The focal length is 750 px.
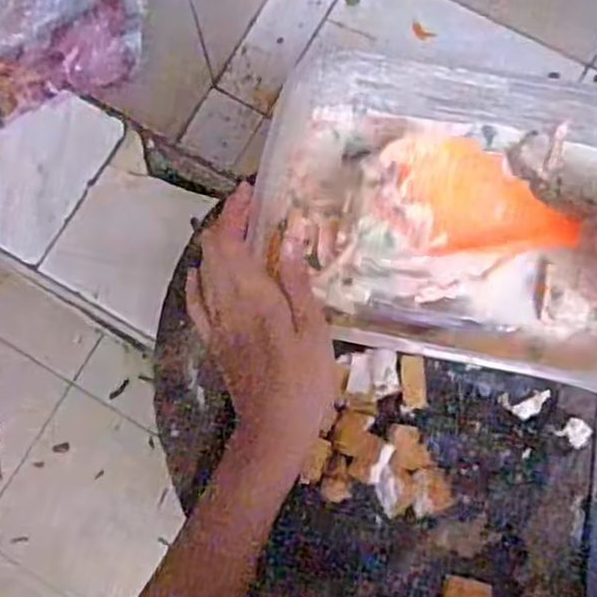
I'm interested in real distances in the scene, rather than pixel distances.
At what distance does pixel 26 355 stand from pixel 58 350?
2.37 inches

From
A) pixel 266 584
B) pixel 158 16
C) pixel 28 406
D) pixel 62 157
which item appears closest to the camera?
pixel 266 584

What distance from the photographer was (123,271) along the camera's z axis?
1.826ft

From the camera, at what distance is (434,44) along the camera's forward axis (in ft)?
2.862

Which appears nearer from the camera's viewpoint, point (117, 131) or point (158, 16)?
point (117, 131)

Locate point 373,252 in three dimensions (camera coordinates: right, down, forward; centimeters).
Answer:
(4.7, -2.8, 47.4)

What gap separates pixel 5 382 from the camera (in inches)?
50.69

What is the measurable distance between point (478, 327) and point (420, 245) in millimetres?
100

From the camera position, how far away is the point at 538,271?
47.5 centimetres

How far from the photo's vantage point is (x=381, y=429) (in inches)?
18.01

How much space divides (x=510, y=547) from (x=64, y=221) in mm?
376

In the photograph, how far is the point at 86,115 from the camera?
562mm

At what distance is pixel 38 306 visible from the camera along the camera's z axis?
1.323 meters

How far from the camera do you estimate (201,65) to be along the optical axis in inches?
31.93

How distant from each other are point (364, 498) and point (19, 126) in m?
0.368

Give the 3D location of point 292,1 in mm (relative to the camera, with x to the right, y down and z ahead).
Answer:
(-7, -347, 883)

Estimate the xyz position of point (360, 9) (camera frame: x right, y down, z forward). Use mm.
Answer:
(73, -339, 888)

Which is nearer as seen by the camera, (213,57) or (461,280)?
(461,280)

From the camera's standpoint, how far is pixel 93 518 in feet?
4.277

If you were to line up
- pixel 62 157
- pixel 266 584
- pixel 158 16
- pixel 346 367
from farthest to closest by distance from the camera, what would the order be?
1. pixel 158 16
2. pixel 62 157
3. pixel 346 367
4. pixel 266 584

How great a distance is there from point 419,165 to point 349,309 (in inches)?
3.67

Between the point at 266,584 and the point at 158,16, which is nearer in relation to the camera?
the point at 266,584
